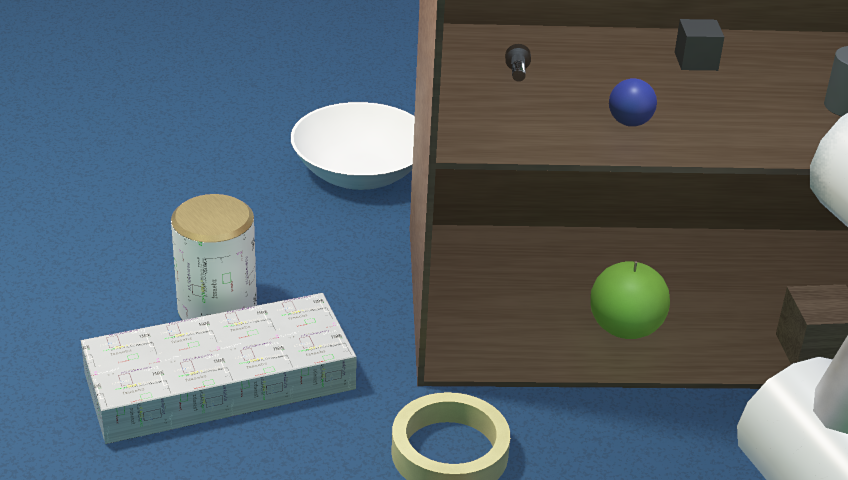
Q: Of the spot at pixel [344, 18] and the can @ [213, 255], which lies nearer to the camera?
A: the can @ [213, 255]
B: the spot at pixel [344, 18]
A: A: the can @ [213, 255]
Q: How far away from the viewer does the ball @ [632, 102] sit?
A: 3.8 feet
B: 2.2 feet
A: A: 3.8 feet
Q: How far away does the spot at pixel [701, 96] sit from the point where this was shot?
A: 4.1 feet
B: 2.0 feet
A: A: 4.1 feet
